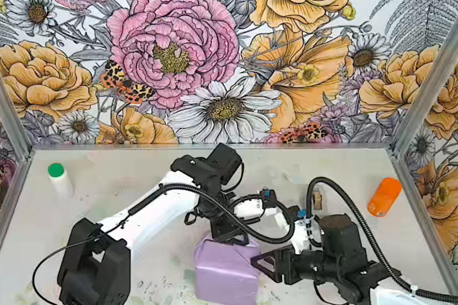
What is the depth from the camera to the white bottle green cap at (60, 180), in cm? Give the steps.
Edge pixels: (53, 161), (66, 198)
Actual size ≈ 11.2 cm
Size in the image = √((66 − 53)² + (198 − 161)²) = 39 px
Focal length ≈ 390 px
Depth = focal length × actual size ÷ size in the image = 390 × 11.2 ÷ 39 = 112.0 cm
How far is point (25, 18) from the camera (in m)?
0.964
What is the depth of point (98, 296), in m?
0.541
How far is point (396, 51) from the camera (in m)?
1.047
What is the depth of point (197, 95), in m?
1.142
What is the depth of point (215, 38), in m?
1.014
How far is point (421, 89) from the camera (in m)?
1.126
